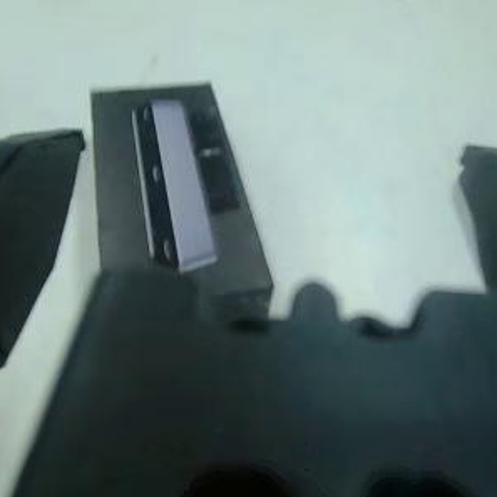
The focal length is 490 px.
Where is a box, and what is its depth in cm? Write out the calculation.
Location: (173, 203)
Edges: (98, 209), (247, 199)
Size in the image = √((247 - 98)² + (209 - 199)²) = 149 px
True size ≈ 5.3 cm
Distance = focal length · true size / size in the image = 490 · 5.3 / 149 = 17.4 cm
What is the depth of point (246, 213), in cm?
17.9
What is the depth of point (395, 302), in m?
0.19
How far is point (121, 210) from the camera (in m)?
0.18
